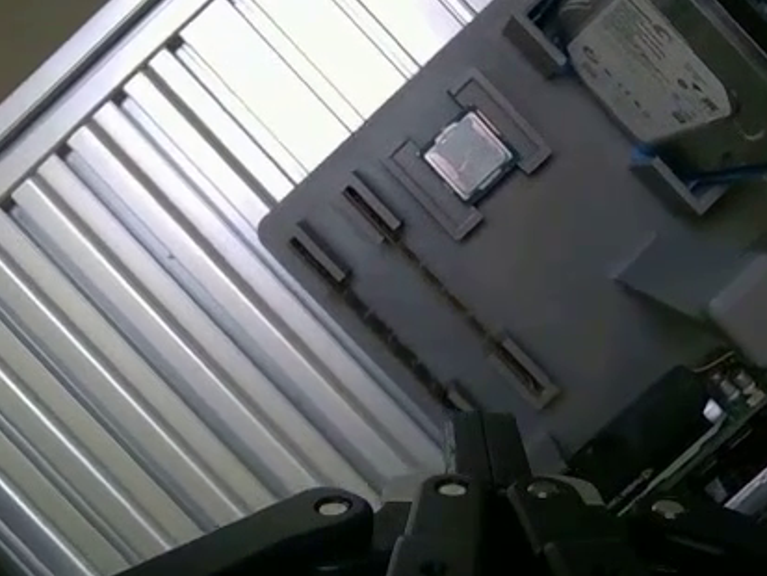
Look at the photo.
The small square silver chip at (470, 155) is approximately 35 mm in width.
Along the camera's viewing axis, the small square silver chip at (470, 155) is 355 mm out.
